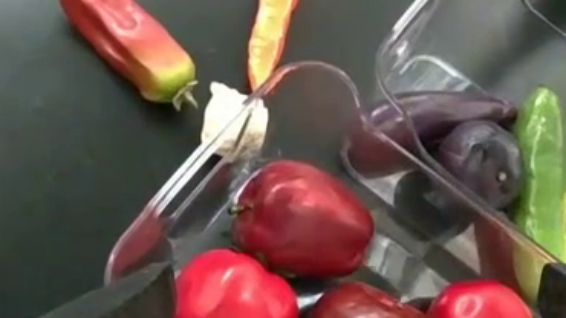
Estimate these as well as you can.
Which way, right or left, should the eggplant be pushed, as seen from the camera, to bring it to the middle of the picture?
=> left
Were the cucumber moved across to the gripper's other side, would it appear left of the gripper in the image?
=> yes
